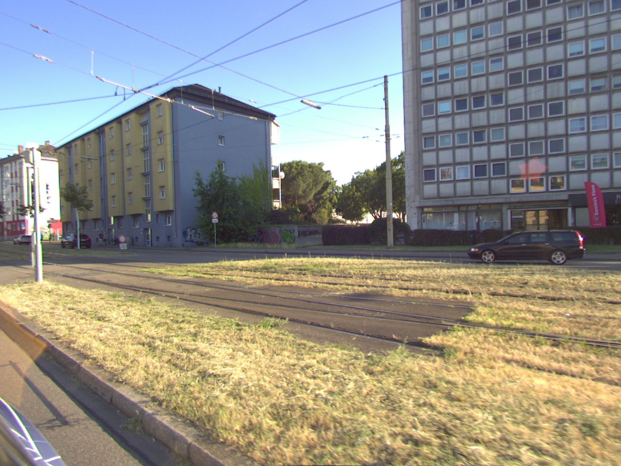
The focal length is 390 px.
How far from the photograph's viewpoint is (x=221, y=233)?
39204mm

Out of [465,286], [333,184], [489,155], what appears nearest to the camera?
[465,286]

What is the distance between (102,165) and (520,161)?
50.3 meters

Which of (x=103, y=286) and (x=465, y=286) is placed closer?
(x=465, y=286)

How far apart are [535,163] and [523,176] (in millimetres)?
1318

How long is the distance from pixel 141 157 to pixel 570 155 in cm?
4321

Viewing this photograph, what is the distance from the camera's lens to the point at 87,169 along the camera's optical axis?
5548 cm

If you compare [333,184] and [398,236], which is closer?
[398,236]

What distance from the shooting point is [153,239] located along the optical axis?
43.9 meters

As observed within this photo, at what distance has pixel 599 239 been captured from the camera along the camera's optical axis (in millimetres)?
15298

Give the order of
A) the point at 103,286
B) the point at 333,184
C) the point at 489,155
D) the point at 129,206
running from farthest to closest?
the point at 333,184 → the point at 129,206 → the point at 489,155 → the point at 103,286

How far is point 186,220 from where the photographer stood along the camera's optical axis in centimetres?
4028

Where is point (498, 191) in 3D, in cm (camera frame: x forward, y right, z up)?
(3248, 1608, 348)

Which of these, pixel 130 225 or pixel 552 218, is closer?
pixel 552 218

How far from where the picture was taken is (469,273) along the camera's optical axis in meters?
11.0

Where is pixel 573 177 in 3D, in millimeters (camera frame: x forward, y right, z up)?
(29877, 20986, 4313)

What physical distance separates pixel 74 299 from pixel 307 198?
4466 cm

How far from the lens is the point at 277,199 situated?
173 ft

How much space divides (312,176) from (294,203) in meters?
4.68

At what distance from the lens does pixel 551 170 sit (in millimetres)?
30620

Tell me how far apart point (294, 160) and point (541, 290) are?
46495mm

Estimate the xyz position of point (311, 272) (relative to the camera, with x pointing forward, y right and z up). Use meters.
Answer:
(13.25, 0.03, -1.31)

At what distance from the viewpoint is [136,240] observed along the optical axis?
155ft
